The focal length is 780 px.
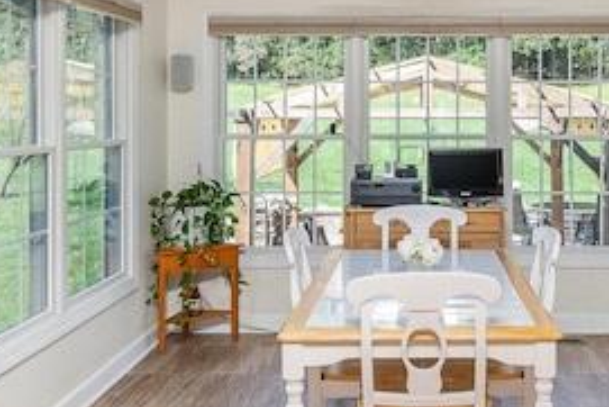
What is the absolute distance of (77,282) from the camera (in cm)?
424

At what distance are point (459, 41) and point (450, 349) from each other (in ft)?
10.0

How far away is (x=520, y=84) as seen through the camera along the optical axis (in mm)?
5014

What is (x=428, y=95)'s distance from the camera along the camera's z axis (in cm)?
512

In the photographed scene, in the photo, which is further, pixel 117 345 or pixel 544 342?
pixel 117 345

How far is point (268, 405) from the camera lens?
397 centimetres

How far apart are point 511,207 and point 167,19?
2.57 metres

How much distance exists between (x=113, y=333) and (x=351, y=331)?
2378mm

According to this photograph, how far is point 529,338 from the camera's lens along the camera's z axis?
93.8 inches

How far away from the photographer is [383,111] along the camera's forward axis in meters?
5.20

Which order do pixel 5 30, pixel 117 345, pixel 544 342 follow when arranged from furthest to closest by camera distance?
pixel 117 345
pixel 5 30
pixel 544 342

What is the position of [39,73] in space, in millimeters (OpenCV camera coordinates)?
(-1200, -614, 3828)

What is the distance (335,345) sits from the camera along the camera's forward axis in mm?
2460

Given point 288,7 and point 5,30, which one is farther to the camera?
point 288,7

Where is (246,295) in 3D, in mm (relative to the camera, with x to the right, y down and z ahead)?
(-359, 596, 5387)

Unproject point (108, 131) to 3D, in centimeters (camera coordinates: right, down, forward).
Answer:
(-108, -42, 466)

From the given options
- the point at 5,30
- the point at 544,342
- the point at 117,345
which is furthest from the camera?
the point at 117,345

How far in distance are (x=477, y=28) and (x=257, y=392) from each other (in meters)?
2.55

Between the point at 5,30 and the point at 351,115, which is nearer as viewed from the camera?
the point at 5,30

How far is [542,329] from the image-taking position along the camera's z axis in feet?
7.84

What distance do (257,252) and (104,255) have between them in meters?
1.09

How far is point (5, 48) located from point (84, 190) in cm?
99

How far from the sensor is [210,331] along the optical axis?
17.4ft
